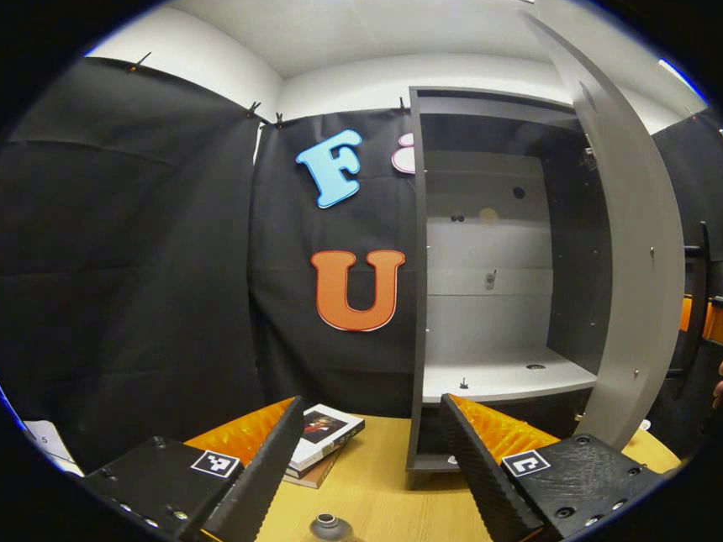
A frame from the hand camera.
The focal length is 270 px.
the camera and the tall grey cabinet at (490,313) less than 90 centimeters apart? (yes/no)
yes
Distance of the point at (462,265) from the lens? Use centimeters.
61.5
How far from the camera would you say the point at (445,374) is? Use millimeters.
460
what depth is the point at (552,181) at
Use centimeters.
52.5
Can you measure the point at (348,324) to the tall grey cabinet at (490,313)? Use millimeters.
453
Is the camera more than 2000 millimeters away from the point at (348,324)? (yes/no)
no
